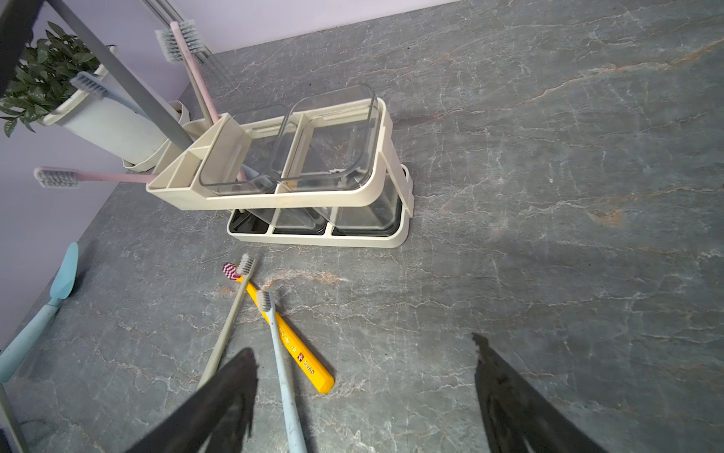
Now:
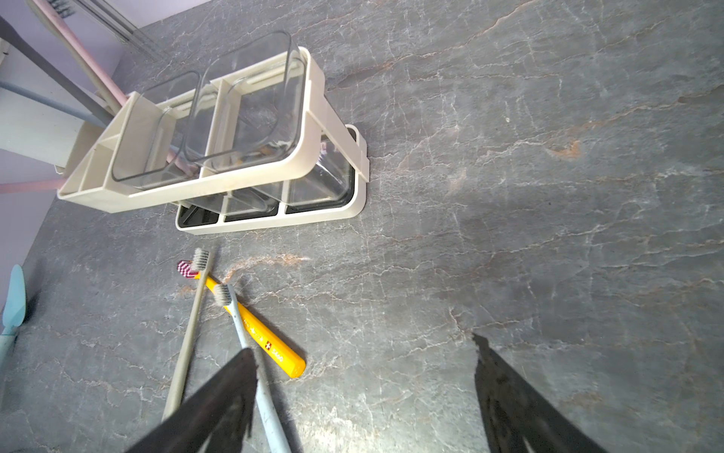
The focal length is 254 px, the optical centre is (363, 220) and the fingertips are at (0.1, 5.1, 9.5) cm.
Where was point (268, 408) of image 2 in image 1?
[293, 420]
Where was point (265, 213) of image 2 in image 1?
[313, 231]
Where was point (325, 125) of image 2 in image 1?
[390, 165]
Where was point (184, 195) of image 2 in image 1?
[254, 205]
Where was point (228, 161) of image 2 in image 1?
[303, 183]
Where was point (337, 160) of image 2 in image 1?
[388, 194]
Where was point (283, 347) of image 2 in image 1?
[314, 361]
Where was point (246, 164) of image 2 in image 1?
[319, 188]
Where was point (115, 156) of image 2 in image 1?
[204, 164]
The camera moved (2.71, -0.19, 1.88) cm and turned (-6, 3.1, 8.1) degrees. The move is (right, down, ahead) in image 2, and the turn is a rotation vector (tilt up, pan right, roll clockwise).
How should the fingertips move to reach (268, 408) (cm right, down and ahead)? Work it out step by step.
Match in image 1: (293, 420)
Lens distortion: small
With the camera's turn undone = (293, 420) rotated by (6, -3.1, -8.1) degrees = (309, 390)
Shift in x = 309 - 268 = 41 px
Pixels from centre = 309 - 363 = -54 px
Depth = (focal length × move right - pixels from centre × move ahead) / shift = (254 × 2.71 - (-54) × 1.88) / 41 = (688.34 - (-101.52)) / 41 = 789.86 / 41 = 19.3 cm
Right of the camera ≈ -7.3 cm
Down from the camera ≈ 13.4 cm
Offset = (right, down, depth) - fingertips = (-7.3, 13.4, 19.3) - (0.1, 5.1, 9.5) = (-7.4, 8.3, 9.8) cm
Would the fingertips close on that exact spot? no
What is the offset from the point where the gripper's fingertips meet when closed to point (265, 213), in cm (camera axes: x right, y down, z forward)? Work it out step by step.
Match in image 1: (313, 231)
Lens distortion: small
With the camera's turn undone = (313, 231) rotated by (6, -3.1, -8.1) degrees = (299, 212)
Shift in x = 299 - 265 = 34 px
Pixels from centre = 299 - 363 = -64 px
Depth = (focal length × move right - pixels from centre × move ahead) / shift = (254 × 2.71 - (-64) × 1.88) / 34 = (688.34 - (-120.32)) / 34 = 808.66 / 34 = 23.8 cm
Right of the camera = (x - centre x) × depth / focal length = (265 - 363) × 23.8 / 254 = -9.2 cm
Down from the camera = (y - centre y) × depth / focal length = (213 - 220) × 23.8 / 254 = -0.7 cm
Offset = (right, down, depth) - fingertips = (-9.2, -0.7, 23.8) - (0.1, 5.1, 9.5) = (-9.3, -5.8, 14.3) cm
Would the fingertips close on that exact spot? no
